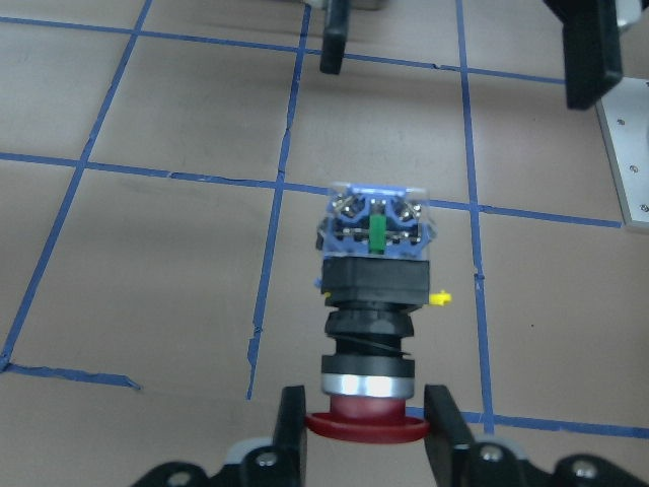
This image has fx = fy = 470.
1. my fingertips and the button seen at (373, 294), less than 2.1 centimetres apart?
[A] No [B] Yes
A
